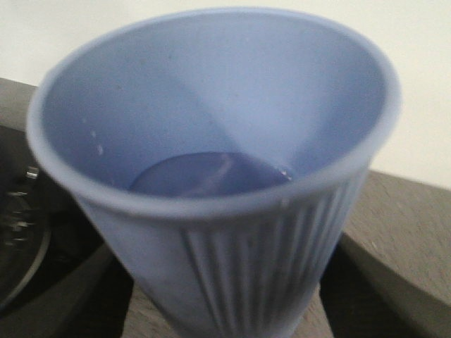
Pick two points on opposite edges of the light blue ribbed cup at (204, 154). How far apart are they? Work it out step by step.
True span ≈ 8.4 cm
Endpoints: (45, 78), (343, 220)
Span in pixels = sqrt((343 - 45)^2 + (220 - 78)^2) = 330 px
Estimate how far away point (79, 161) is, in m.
0.093
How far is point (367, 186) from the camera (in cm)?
39.6
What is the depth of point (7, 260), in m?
0.276
